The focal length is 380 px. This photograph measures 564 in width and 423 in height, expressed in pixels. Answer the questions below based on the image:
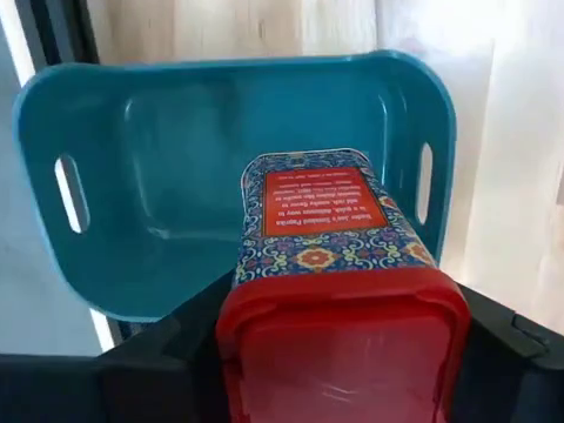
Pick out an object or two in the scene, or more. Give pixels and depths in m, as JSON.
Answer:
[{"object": "small teal tray", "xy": [71, 129], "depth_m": 0.156}, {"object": "small red box", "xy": [322, 223], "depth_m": 0.088}]

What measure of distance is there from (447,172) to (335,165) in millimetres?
41

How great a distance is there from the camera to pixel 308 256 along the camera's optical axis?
0.076 metres

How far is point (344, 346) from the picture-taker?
0.221 feet

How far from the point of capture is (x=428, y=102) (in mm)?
135

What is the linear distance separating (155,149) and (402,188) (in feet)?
0.403

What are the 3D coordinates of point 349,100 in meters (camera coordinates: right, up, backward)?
(0.032, 0.053, -0.180)

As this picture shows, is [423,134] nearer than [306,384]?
No

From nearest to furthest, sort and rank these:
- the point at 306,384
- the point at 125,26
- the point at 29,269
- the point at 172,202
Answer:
the point at 306,384 < the point at 125,26 < the point at 172,202 < the point at 29,269

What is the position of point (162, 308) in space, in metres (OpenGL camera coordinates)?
(-0.052, -0.042, -0.167)

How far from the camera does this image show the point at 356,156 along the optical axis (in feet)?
0.414

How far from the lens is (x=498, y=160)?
0.188 metres

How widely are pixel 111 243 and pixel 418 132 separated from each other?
0.148 metres

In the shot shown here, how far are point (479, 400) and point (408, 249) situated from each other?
0.031 m

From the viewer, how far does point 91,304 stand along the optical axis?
16.5cm

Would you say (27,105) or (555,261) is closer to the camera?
(27,105)

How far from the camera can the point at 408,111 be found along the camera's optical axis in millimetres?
161

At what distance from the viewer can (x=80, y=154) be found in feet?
0.542
